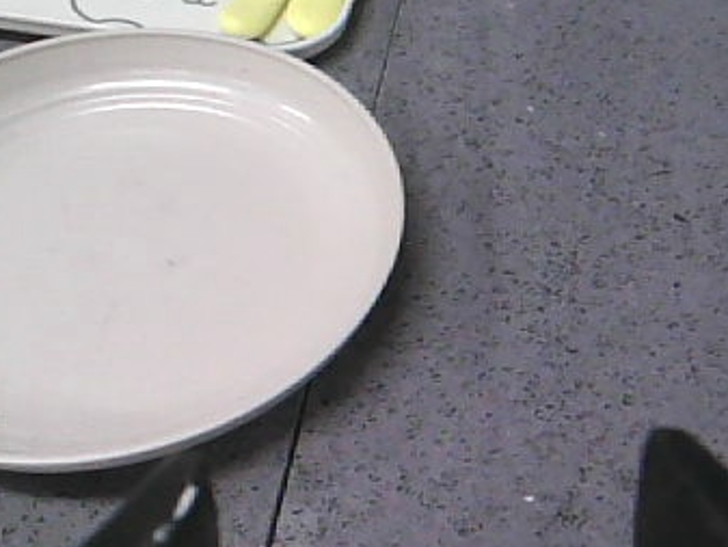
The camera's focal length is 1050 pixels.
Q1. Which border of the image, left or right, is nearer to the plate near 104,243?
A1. left

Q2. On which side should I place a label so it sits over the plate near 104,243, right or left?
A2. left

